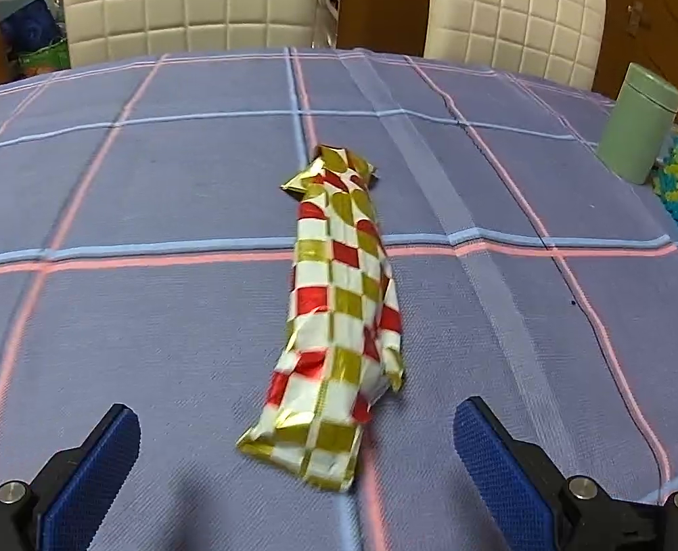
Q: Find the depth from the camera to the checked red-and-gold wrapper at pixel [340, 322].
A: 14.2 cm
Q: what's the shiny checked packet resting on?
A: It's lying on the cloth with pink and light blue stripes.
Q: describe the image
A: A gripper's two blue-padded jaws are over a striped blue-grey cloth with a shiny red, gold and white checked packet on it, with a green cylinder and cream quilted chair backs behind.
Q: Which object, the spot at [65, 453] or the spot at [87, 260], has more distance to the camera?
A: the spot at [87, 260]
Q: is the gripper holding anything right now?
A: No, the jaws are open with nothing gripped between them.
